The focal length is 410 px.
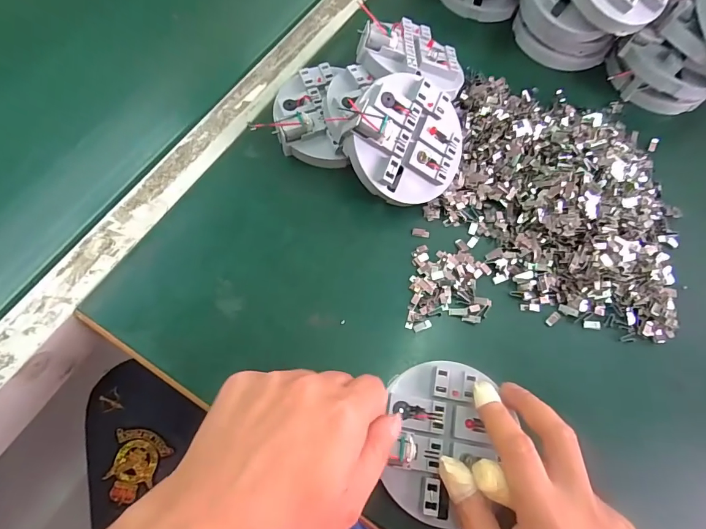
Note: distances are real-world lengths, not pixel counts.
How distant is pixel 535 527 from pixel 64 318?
13.66 inches

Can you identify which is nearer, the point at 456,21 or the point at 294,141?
the point at 294,141

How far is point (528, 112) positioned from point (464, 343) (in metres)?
0.235

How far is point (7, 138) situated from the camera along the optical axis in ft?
1.889

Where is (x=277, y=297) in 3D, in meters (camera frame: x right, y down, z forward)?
(-0.060, 0.026, 0.326)

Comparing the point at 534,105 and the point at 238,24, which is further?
the point at 238,24

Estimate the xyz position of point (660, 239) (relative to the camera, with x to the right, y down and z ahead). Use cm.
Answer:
(27.2, -2.3, 36.3)

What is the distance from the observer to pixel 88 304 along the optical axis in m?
0.315

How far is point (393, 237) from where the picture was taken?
34.7 cm

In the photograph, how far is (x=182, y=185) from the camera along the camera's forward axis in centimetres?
35.9

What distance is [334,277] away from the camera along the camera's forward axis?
33.2 centimetres

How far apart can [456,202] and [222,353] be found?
232 mm

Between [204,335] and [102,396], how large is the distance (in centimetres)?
28.0

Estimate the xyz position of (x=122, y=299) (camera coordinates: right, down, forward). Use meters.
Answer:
(-0.179, 0.027, 0.316)

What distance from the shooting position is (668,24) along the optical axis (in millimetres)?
374

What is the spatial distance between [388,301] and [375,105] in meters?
0.153

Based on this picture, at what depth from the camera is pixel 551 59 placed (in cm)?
43.4

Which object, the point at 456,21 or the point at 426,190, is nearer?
the point at 426,190

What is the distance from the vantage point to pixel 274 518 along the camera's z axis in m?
0.173

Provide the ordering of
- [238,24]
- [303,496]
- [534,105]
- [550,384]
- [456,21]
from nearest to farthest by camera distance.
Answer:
[303,496] < [550,384] < [534,105] < [456,21] < [238,24]

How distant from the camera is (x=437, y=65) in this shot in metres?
0.373

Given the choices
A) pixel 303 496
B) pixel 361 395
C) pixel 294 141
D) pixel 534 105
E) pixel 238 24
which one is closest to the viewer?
pixel 303 496

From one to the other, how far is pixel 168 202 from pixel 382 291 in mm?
198
